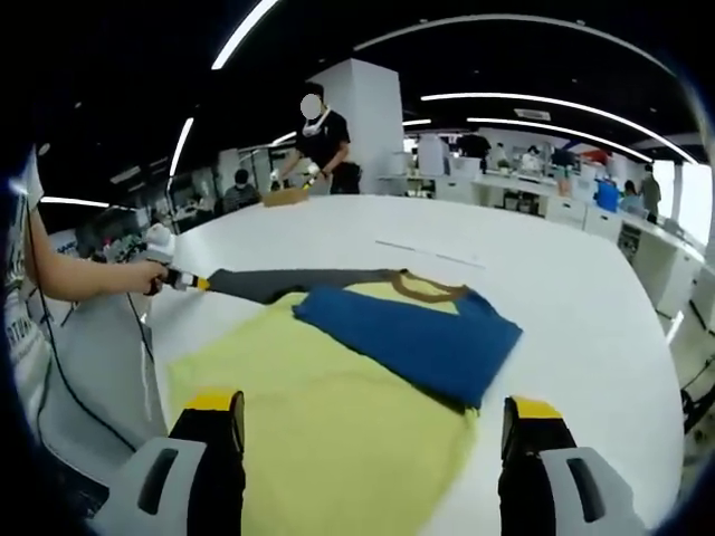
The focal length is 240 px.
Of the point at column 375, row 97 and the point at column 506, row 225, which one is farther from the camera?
the point at column 375, row 97
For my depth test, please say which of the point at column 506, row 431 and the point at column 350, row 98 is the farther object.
the point at column 350, row 98
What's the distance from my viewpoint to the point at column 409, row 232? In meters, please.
about 0.655 m
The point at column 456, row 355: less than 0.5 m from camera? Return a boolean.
true
